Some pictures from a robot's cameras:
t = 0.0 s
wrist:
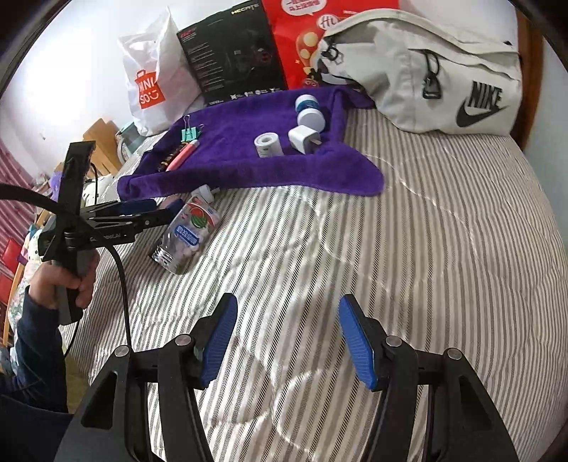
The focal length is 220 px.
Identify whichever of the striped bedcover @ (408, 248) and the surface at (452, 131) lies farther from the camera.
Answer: the surface at (452, 131)
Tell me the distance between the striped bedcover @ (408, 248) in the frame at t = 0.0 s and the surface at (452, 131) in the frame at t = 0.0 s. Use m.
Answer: approx. 0.213 m
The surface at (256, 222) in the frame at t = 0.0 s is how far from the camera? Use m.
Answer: approx. 0.216 m
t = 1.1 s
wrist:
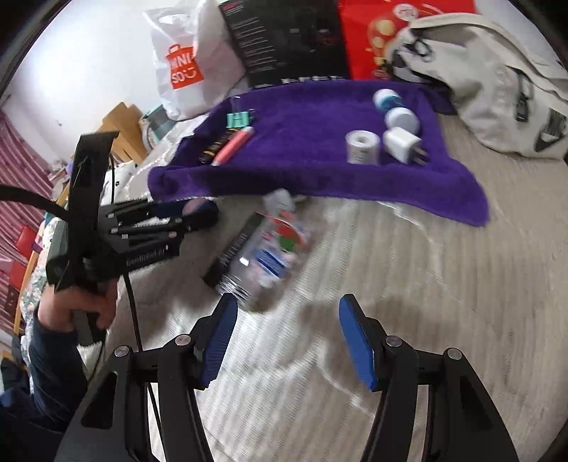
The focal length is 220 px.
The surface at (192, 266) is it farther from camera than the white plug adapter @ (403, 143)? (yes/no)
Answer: yes
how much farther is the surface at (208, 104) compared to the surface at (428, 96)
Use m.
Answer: approx. 0.182 m
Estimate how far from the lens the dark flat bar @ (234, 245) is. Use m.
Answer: approx. 0.188 m
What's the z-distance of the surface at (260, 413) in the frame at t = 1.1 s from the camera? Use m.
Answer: approx. 0.121 m
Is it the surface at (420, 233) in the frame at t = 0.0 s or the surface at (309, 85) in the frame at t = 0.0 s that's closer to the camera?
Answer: the surface at (420, 233) in the frame at t = 0.0 s
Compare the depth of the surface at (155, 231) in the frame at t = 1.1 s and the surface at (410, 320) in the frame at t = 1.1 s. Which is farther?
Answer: the surface at (155, 231) in the frame at t = 1.1 s
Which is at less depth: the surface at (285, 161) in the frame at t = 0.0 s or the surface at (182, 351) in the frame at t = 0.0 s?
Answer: the surface at (182, 351) in the frame at t = 0.0 s
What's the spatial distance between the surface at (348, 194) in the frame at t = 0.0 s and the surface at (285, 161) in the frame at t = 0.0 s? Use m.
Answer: approx. 0.070 m
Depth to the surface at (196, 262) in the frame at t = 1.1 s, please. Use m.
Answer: approx. 0.206 m
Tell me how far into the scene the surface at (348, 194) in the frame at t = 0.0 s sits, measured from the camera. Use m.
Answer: approx. 0.208 m
